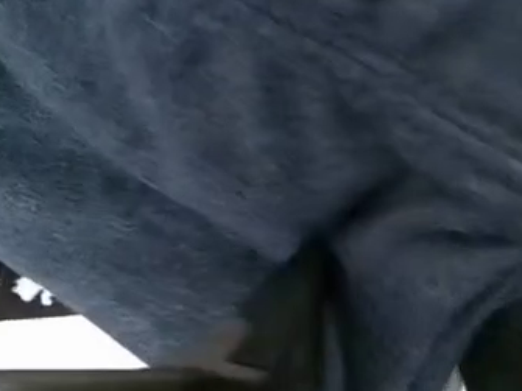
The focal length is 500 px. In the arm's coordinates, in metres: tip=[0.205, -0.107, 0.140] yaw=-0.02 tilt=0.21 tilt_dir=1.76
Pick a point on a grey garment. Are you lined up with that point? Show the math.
Grey garment: at (178, 88)
Spot straight below the gripper: (385, 268)
Gap right in the picture ~ -0.040 m
Gap up in the picture ~ 0.038 m
Picture right, in the arm's axes = (cos(yaw), sin(yaw)) = (cos(-0.02), sin(-0.02)) = (1.000, -0.020)
Picture up, in the arm's axes = (-sin(yaw), cos(yaw)) = (0.020, 1.000)
Move = gap right * picture right + gap up * picture up = -0.040 * (1.000, -0.020) + 0.038 * (0.020, 1.000) = (-0.039, 0.039) m
Target = tip + move = (0.205, -0.107) + (-0.039, 0.039) = (0.166, -0.068) m
Length of the move = sqrt((-0.039)**2 + 0.039**2) = 0.055 m
Lined up (within 0.02 m)? 0.055 >= 0.02, so no
